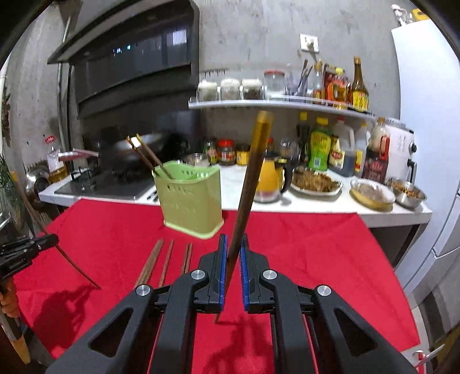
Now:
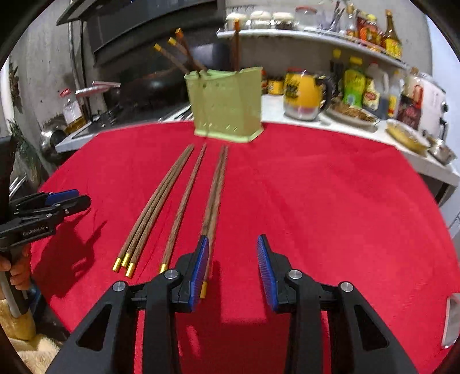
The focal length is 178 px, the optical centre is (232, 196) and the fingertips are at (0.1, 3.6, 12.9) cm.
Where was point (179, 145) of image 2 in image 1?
[151, 233]
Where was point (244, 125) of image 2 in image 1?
[205, 224]
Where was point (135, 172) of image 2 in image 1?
[115, 252]
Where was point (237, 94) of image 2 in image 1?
[197, 197]
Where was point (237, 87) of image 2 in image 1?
[196, 192]
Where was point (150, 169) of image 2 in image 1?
[128, 254]
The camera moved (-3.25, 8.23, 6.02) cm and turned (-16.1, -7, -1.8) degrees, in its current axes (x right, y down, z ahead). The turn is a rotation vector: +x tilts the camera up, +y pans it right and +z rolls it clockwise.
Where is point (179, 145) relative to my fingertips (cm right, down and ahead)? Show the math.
Same point in image 1: (151, 233)
Lens distortion: too large to triangulate
Depth ~ 33.4 cm
Right of the camera ~ -10.6 cm
Down from the camera ~ -10.3 cm
Offset = (right, down, depth) - fingertips = (-10.6, -10.3, 33.4) - (0.1, 3.6, 12.9) = (-10.7, -13.9, 20.5) cm
Would the fingertips close on that exact spot? no
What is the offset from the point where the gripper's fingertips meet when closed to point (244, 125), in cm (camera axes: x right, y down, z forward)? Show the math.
Same point in image 1: (205, 224)
Lens distortion: too large to triangulate
Depth ~ 29.9 cm
Right of the camera ~ 2.2 cm
Down from the camera ~ -12.7 cm
Offset = (right, down, depth) - fingertips = (2.2, -12.7, 29.9) - (0.1, 3.6, 12.9) = (2.1, -16.3, 17.0) cm
Would the fingertips close on that exact spot? no
